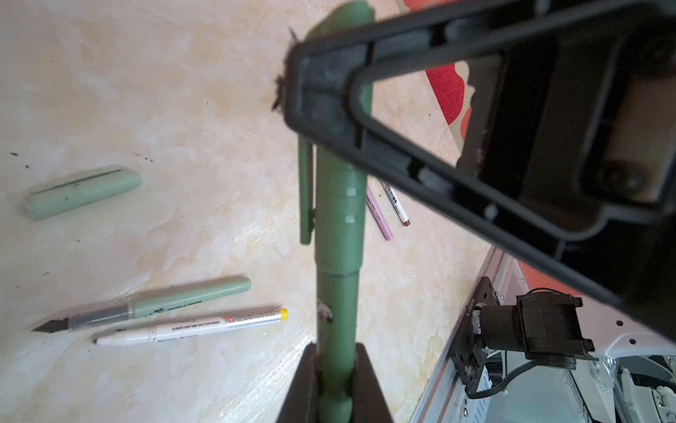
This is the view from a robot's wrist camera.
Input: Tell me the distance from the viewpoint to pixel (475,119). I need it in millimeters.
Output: Estimated at 86 mm.
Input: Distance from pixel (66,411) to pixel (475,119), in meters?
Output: Somewhere around 0.244 m.
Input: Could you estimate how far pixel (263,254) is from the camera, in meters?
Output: Somewhere near 0.251 m.
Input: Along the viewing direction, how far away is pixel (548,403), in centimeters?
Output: About 59.8 cm from the camera.
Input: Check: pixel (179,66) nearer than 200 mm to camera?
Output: No
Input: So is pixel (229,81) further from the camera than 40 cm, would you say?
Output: No
